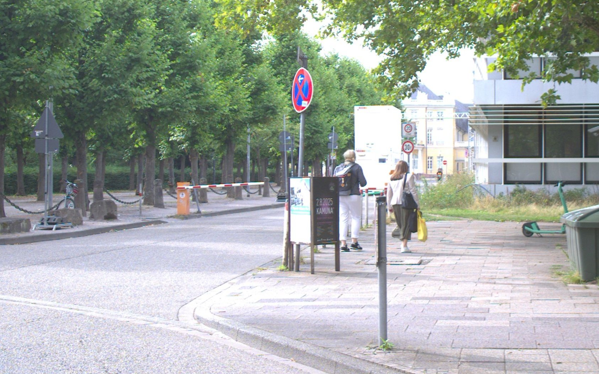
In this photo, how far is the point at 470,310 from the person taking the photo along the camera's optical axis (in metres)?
11.7

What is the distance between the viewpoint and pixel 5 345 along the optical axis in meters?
10.1

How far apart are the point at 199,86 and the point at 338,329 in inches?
1436

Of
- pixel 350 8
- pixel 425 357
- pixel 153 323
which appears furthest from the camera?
pixel 350 8

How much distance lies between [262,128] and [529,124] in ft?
86.5

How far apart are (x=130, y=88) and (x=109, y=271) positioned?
21267mm

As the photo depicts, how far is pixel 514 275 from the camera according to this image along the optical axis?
16052 mm

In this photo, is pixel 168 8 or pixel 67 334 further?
pixel 168 8

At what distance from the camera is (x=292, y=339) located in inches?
377

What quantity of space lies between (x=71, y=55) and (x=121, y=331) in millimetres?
23886

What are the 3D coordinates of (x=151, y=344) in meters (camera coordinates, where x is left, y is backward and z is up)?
(1.22, -10.11, -1.30)

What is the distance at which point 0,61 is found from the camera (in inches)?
1259

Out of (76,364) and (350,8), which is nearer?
(76,364)

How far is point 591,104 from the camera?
43.3 m

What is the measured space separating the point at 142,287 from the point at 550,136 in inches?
1208

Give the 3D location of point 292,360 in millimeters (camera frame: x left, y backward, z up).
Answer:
(50, -9225, -1300)

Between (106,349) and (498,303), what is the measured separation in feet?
14.2

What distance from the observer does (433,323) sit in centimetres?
1057

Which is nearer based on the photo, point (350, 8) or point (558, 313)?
point (558, 313)

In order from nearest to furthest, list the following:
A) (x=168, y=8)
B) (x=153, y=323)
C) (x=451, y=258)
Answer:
(x=153, y=323), (x=451, y=258), (x=168, y=8)

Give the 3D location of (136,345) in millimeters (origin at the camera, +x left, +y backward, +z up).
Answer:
(1342, -10093, -1300)

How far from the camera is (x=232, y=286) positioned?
1528 centimetres

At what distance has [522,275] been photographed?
52.4 feet
